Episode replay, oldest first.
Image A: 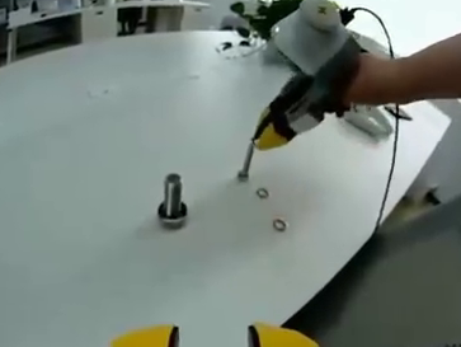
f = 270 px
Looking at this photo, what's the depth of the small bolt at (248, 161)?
The camera is 0.395 m from the small bolt at (248, 161).
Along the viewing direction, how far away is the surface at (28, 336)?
The depth is 0.174 m.
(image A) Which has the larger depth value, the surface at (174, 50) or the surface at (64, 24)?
That's the surface at (64, 24).
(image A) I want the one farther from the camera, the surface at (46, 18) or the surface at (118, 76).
Looks like the surface at (46, 18).
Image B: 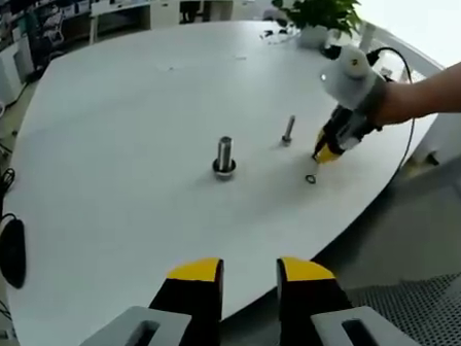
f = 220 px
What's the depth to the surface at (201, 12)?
The depth is 3.023 m.
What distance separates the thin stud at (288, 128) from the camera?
Around 0.376 m.
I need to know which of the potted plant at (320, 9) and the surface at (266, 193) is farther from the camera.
Probably the potted plant at (320, 9).
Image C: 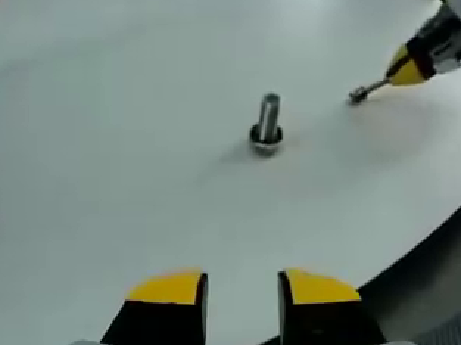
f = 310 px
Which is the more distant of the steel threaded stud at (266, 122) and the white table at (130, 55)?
The white table is the farther one.
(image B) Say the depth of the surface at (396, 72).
0.923 m or so.
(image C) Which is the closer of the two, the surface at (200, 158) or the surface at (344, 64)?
The surface at (200, 158) is closer to the camera.
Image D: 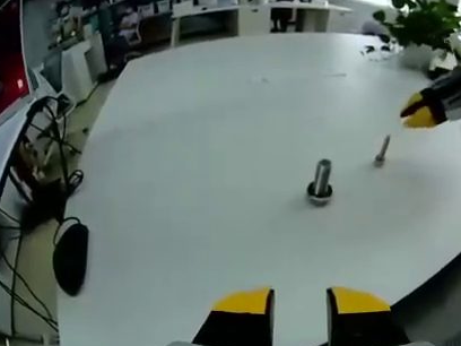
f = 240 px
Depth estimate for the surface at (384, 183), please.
0.321 m, roughly.
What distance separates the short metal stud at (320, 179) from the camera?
Roughly 0.288 m.
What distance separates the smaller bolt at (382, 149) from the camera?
It's roughly 0.352 m from the lens.
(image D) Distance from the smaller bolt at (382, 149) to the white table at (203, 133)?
Somewhere around 0.338 m.
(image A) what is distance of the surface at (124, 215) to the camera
Roughly 0.318 m.
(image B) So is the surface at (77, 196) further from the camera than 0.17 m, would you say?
Yes.
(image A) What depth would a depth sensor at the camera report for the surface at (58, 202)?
Estimated at 0.310 m.
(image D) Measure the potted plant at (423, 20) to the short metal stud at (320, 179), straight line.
They're about 0.889 m apart.
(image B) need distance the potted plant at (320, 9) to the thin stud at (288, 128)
Estimated: 0.758 m.
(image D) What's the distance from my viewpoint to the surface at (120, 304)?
Close to 0.252 m.
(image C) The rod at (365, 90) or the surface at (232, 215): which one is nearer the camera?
The nearer one is the surface at (232, 215).
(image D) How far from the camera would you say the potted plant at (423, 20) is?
Estimated at 0.557 m.
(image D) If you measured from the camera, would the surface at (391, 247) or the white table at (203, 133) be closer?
Closer: the surface at (391, 247)
